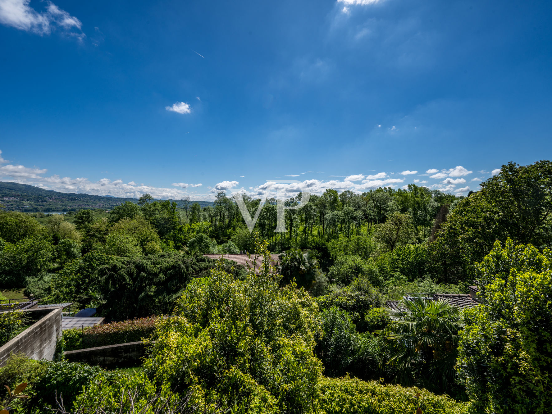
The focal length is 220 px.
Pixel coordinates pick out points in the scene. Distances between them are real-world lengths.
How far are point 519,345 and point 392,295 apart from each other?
13.6m

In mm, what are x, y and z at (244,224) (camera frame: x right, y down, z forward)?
(-6785, 3897, 46562)

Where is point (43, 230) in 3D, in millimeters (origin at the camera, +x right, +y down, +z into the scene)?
(-36281, 3816, 33002)

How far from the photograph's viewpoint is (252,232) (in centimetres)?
4011

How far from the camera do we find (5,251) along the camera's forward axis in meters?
24.7

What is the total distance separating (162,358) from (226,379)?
158 centimetres

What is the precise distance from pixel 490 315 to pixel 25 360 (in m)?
13.0

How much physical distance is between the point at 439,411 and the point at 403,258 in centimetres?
1937

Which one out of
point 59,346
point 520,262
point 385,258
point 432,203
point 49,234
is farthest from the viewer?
point 432,203

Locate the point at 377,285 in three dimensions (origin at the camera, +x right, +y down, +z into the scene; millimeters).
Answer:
(9204, 7251, 20574)

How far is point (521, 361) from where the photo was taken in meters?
4.27

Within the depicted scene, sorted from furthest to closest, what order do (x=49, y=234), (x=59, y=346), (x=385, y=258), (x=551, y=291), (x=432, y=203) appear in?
(x=432, y=203), (x=49, y=234), (x=385, y=258), (x=59, y=346), (x=551, y=291)

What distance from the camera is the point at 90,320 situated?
13.7 metres

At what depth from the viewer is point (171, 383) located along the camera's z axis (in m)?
4.67

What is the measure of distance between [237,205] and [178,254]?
34.3m

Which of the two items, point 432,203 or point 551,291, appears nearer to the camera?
point 551,291

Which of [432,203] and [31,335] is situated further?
[432,203]

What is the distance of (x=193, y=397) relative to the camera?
410 centimetres

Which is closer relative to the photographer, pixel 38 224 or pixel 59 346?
pixel 59 346

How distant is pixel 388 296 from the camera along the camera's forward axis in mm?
16746

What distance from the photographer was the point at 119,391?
434 cm

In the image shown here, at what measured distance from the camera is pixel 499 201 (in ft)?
48.5

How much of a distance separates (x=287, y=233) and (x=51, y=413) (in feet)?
127
